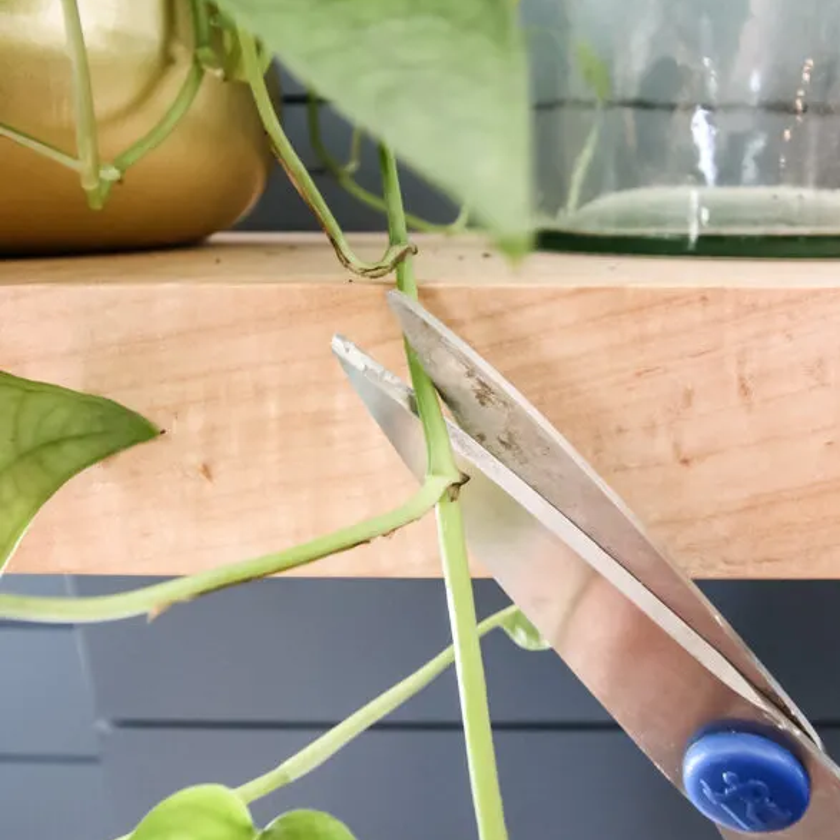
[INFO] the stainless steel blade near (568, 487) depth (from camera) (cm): 21.2
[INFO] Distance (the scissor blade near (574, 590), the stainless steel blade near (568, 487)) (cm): 1.7
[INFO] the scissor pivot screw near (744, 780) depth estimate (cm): 20.9
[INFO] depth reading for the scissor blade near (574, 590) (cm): 21.8
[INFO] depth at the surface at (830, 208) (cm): 28.1
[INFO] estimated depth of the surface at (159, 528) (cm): 22.3
